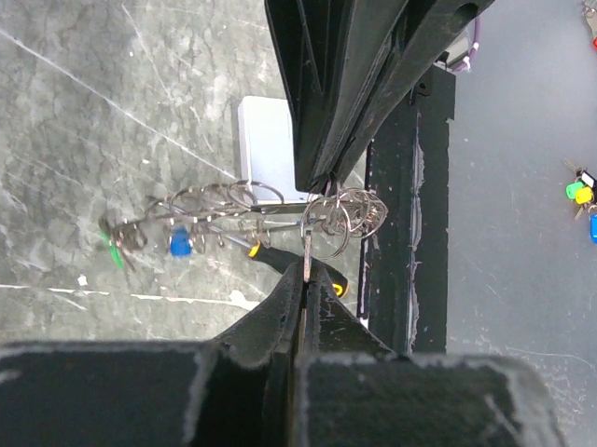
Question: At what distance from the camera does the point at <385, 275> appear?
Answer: Seen from the camera, the point at <385, 275> lies at a depth of 44.1 centimeters.

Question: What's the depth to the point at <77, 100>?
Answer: Seen from the camera, the point at <77, 100> lies at a depth of 34.7 centimeters.

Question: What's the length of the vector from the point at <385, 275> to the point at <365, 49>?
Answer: The point at <365, 49> lies at a distance from the point at <385, 275> of about 35.2 centimeters.

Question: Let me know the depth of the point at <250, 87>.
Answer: The estimated depth of the point at <250, 87> from the camera is 41.1 centimeters.

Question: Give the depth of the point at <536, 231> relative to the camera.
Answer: Looking through the camera, the point at <536, 231> is about 55.1 centimeters away.

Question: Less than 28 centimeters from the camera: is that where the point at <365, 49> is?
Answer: yep

